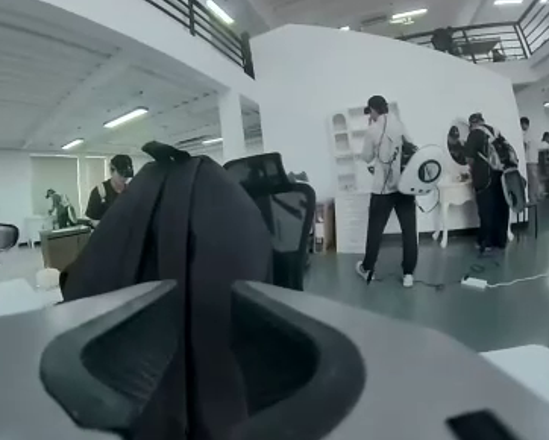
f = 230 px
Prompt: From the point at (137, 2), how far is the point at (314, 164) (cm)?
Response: 305

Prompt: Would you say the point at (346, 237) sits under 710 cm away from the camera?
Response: Yes.

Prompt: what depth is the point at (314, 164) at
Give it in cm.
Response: 339

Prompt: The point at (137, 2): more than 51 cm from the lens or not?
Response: Yes.

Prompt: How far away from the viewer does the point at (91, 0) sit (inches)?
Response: 32

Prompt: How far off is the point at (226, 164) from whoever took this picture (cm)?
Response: 103

